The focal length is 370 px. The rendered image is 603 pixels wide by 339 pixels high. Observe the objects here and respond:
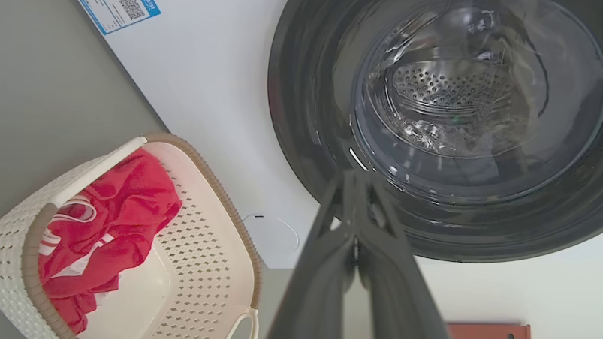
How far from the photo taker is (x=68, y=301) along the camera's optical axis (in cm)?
41.0

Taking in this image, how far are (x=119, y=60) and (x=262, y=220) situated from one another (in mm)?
337

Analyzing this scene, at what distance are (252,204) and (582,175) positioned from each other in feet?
1.623

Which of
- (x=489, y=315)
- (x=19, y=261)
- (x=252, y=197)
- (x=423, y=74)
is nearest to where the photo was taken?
(x=19, y=261)

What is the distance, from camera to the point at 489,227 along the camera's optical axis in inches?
19.53

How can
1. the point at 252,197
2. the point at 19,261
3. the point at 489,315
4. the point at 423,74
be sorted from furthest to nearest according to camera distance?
the point at 489,315
the point at 252,197
the point at 423,74
the point at 19,261

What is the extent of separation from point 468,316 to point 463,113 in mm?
1095

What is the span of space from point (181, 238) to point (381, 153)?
308 mm

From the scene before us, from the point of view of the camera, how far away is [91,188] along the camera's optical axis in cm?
39.6

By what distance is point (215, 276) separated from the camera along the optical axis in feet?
1.902

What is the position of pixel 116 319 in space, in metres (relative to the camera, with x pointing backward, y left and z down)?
(-0.512, 0.226, 0.184)

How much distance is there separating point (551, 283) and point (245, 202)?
40.70 inches

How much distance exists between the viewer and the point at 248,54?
453mm

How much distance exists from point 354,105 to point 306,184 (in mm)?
143

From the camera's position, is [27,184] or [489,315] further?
[489,315]

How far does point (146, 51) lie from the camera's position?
19.72 inches

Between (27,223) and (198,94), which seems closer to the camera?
(27,223)

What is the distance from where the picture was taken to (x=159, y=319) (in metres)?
0.562

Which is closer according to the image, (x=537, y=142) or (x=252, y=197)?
(x=537, y=142)

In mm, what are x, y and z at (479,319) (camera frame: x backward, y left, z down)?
(-1287, -629, 535)

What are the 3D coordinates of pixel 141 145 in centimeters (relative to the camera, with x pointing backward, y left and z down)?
(-41.1, 16.4, -2.6)

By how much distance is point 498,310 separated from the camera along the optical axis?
4.051ft

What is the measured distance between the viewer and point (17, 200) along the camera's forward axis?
17.19 inches
